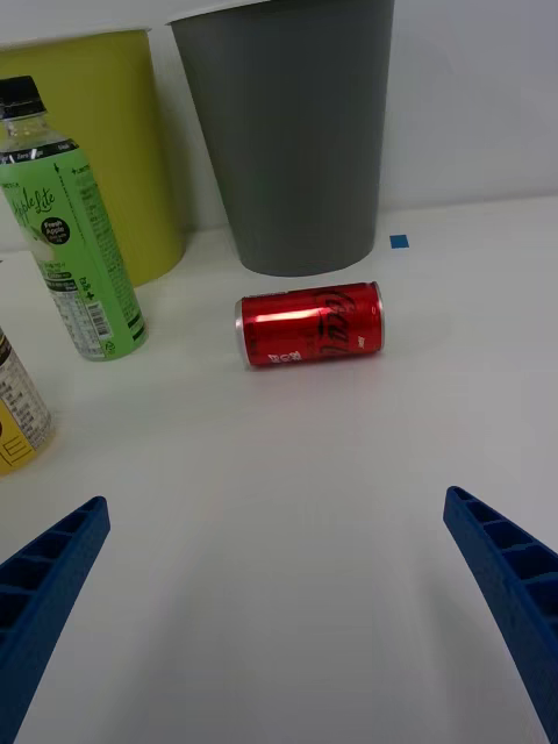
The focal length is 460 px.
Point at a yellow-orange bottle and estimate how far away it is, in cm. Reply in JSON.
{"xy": [23, 422], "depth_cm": 29.0}
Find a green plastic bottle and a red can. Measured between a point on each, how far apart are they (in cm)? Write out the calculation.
Green plastic bottle: at (51, 190), depth: about 30.8 cm
Red can: at (349, 319), depth: about 31.9 cm
Gap in the image plane: about 22.2 cm
Depth gap = 31.9 - 30.8 = 1.1 cm
Distance = sqrt(gap in the image plane^2 + depth gap^2) = sqrt(22.2^2 + 1.1^2) = 22.2 cm
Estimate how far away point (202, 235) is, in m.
0.61
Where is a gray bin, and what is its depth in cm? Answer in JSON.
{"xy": [291, 120], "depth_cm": 38.0}
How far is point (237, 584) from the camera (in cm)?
21.7
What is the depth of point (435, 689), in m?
0.17
